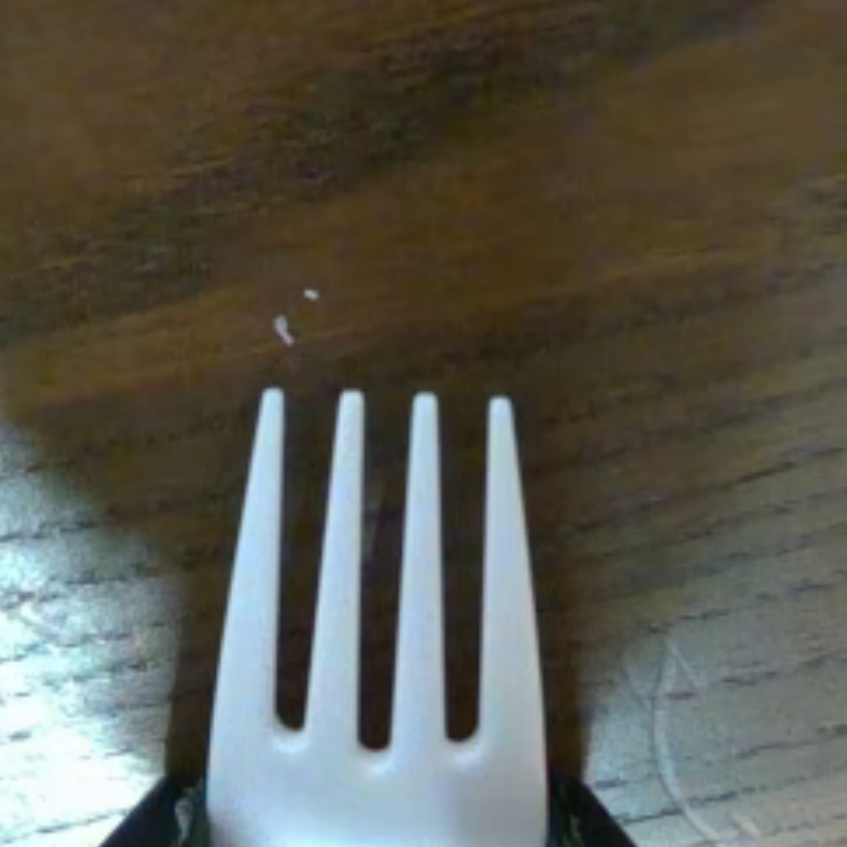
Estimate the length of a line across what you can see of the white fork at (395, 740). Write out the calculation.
Real size ≈ 2.5 cm
Edge pixels: (211, 740), (540, 740)
Size in pixels = 540 - 211 = 329 px
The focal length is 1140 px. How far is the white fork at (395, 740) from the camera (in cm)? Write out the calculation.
Distance = focal length × real size / size in pixels = 1140 × 2.5 / 329 = 8.7 cm
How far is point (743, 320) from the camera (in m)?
0.076
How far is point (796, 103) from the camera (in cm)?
6.9
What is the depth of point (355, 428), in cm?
7.9
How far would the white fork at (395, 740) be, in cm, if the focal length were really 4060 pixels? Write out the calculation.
Distance = focal length × real size / size in pixels = 4060 × 2.5 / 329 = 30.9 cm
